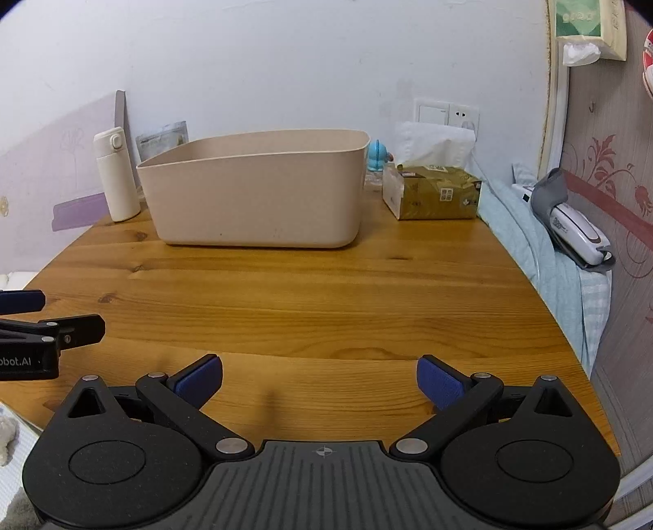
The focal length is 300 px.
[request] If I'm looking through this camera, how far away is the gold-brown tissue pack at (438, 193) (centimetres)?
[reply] 39.7 centimetres
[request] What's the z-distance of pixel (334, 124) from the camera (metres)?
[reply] 0.670 metres
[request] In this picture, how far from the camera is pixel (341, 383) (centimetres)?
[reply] 20.6 centimetres
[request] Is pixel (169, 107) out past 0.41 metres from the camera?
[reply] Yes
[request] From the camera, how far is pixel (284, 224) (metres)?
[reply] 0.329 metres
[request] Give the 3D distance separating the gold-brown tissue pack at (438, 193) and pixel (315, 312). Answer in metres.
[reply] 0.263 metres
